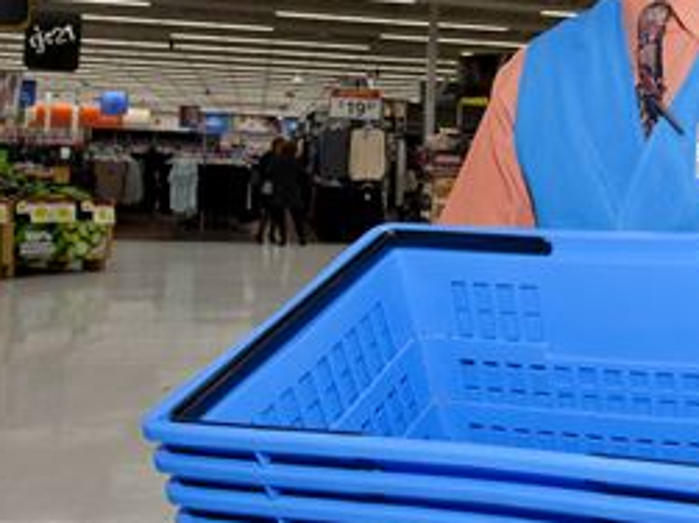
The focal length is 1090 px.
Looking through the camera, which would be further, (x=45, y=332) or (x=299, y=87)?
(x=299, y=87)

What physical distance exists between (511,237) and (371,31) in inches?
998

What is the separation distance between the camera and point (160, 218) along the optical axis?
85.4 ft

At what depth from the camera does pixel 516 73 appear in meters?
1.25

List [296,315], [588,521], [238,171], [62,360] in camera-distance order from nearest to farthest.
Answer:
[588,521], [296,315], [62,360], [238,171]

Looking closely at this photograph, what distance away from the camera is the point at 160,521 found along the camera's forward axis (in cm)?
403

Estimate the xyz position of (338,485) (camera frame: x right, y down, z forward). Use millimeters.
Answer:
(-6, 140, 696)

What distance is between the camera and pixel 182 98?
48486 millimetres

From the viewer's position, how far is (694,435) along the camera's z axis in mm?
980

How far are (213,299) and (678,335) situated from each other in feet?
33.0

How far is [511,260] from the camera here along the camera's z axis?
3.28ft

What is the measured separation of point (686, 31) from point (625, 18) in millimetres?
80

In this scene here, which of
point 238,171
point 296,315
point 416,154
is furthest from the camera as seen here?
point 238,171

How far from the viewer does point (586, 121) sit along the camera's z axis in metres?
1.14

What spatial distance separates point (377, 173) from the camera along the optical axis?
726 inches

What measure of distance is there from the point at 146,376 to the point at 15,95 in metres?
14.6

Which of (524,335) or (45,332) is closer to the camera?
(524,335)

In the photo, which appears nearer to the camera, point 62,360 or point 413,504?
point 413,504

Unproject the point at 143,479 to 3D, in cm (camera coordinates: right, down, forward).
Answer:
(-82, 88, 457)

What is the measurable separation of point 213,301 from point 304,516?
9995 millimetres

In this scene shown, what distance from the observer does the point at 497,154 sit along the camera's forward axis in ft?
4.21

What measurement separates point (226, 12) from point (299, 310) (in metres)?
23.5

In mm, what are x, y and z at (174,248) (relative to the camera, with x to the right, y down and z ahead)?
(-2796, -215, 18115)
